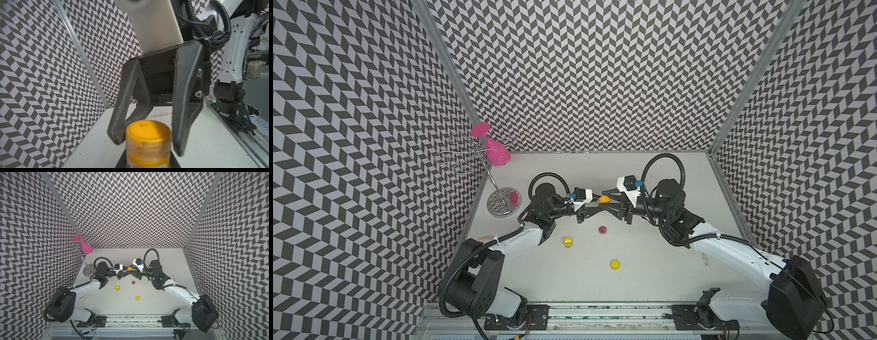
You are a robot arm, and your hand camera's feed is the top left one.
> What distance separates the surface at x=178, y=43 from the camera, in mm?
I'd say 99mm.
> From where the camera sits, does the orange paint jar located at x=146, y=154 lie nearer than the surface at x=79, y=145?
Yes
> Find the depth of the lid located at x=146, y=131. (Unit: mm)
67mm.
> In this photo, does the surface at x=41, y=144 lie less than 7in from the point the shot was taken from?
No
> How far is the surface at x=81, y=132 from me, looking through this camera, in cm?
Somewhere near 54.1cm.
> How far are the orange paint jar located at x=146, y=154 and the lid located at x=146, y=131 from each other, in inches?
About 0.5in apart.
